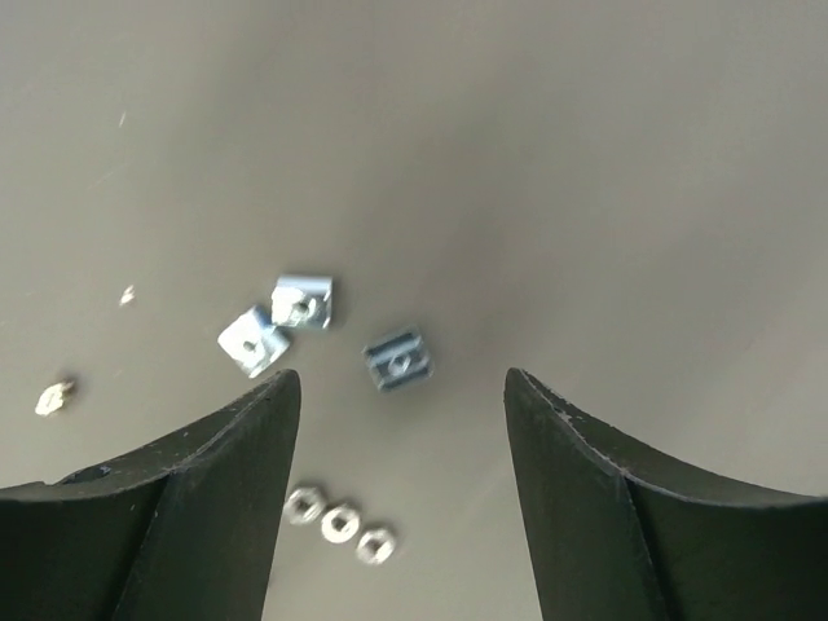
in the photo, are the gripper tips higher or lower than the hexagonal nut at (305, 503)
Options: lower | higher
higher

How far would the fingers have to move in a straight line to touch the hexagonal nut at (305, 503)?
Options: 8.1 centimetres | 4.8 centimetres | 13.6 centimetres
8.1 centimetres

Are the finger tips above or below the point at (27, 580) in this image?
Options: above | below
above

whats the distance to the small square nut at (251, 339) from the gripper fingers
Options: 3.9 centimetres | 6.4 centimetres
6.4 centimetres

